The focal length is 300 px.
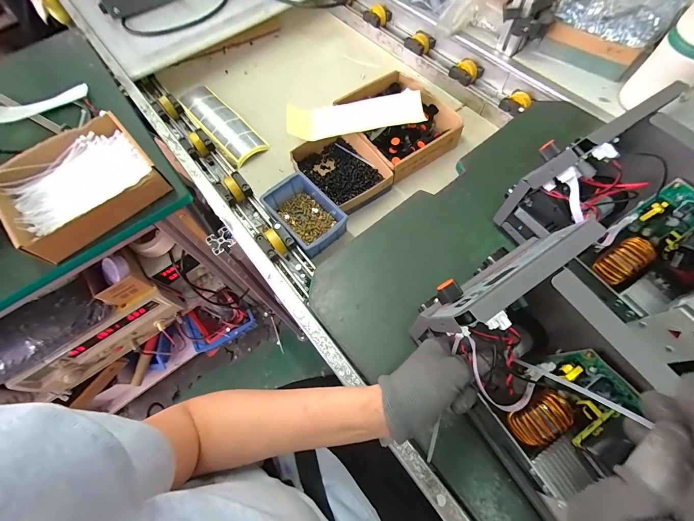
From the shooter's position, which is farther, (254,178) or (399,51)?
(399,51)

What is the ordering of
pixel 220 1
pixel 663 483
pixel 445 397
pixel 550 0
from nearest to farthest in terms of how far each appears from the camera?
pixel 663 483, pixel 445 397, pixel 550 0, pixel 220 1

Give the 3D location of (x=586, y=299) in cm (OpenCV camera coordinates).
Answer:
(17.8, 2.9, 22.3)

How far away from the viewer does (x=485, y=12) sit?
0.610 m

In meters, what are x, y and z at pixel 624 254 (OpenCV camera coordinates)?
(0.317, -0.007, 0.344)

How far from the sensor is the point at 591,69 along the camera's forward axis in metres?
0.589

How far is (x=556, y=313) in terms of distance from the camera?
0.916ft

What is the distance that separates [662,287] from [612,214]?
9.8 centimetres

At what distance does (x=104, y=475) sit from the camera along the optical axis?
14.3 centimetres

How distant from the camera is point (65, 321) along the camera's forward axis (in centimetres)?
62.9

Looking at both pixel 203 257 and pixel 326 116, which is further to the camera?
pixel 203 257

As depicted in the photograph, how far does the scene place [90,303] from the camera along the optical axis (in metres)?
0.630

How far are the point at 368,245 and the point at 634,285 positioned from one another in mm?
327

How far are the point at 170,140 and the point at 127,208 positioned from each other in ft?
0.539

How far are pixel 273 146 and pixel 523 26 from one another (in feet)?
1.744

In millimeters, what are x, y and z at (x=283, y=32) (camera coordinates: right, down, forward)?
(-181, -646, 851)

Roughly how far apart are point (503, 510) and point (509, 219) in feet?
1.125

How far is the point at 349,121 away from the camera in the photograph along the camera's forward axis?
63.0cm

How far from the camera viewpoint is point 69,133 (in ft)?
1.660

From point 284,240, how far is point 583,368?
1.327 feet

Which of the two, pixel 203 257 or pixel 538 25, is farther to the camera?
pixel 203 257

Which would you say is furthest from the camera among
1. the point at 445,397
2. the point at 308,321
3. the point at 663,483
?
the point at 308,321

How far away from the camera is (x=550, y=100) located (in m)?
0.580
